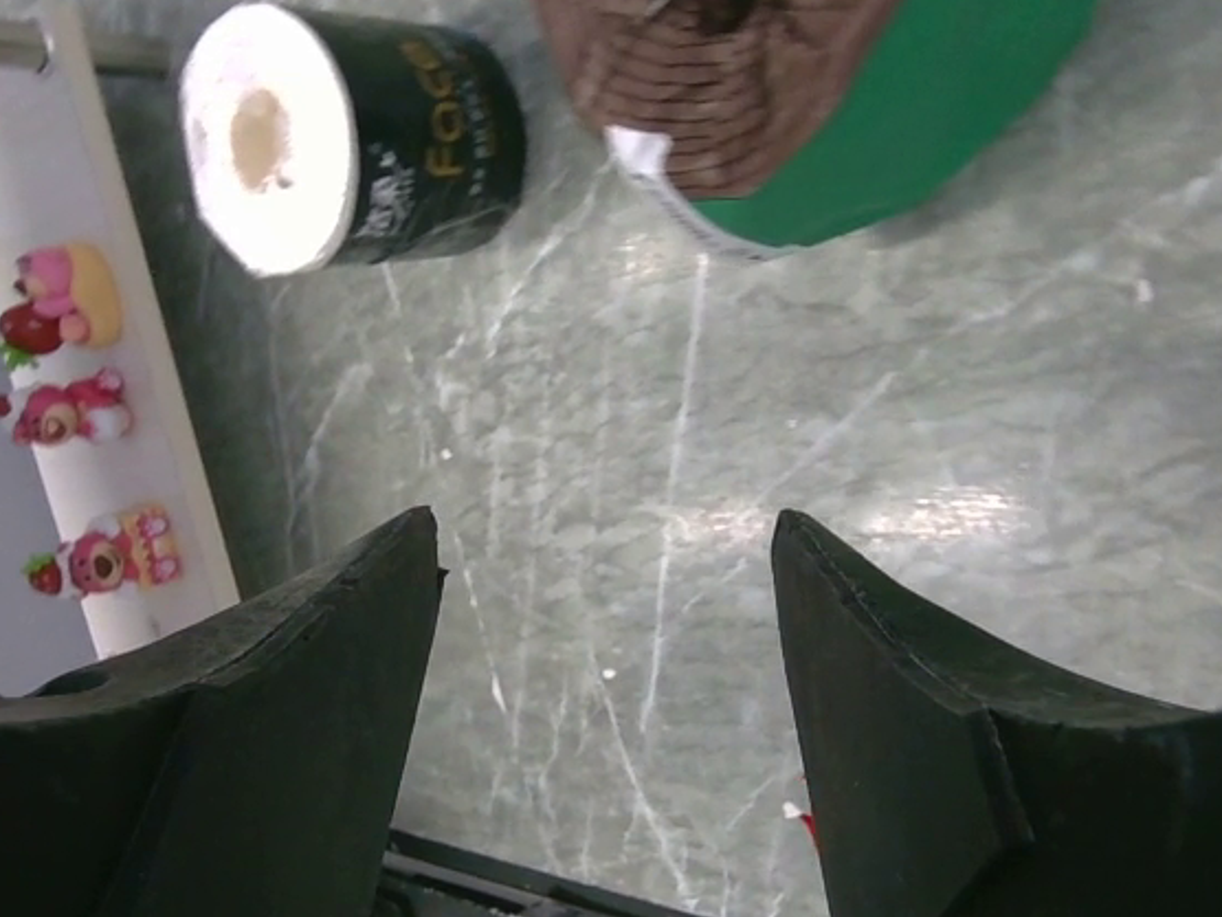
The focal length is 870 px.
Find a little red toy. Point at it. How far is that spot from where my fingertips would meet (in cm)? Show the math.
Where the fingertips would meet: at (602, 531), depth: about 14.9 cm
Little red toy: at (86, 407), depth: about 49.9 cm
Forward = object depth - fingertip depth = 49.9 - 14.9 = 35.0 cm
Right of the fingertips: about -31.4 cm
Down from the fingertips: about -2.8 cm
Straight-line distance = sqrt(forward^2 + right^2 + down^2) = sqrt(35.0^2 + (-31.4)^2 + (-2.8)^2) = 47.1 cm
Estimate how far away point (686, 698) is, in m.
0.410
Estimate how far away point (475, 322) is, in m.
0.428
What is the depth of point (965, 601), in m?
0.321
